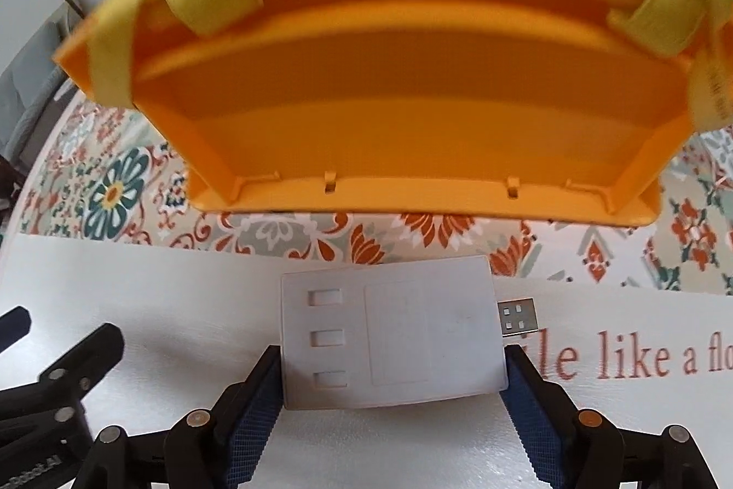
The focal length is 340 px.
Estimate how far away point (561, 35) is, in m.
0.069
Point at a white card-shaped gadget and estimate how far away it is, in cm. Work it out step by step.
Position in the image: (393, 333)
Endpoints: (282, 344), (499, 325)
Apparent size = √((499 − 282)² + (344 − 325)²) = 218 px
Actual size ≈ 7.4 cm
Distance = focal length × actual size / apparent size = 340 × 7.4 / 218 = 11.5 cm
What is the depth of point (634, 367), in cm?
14.2
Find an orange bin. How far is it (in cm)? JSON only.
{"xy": [430, 54], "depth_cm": 9.4}
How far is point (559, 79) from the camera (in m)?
0.096
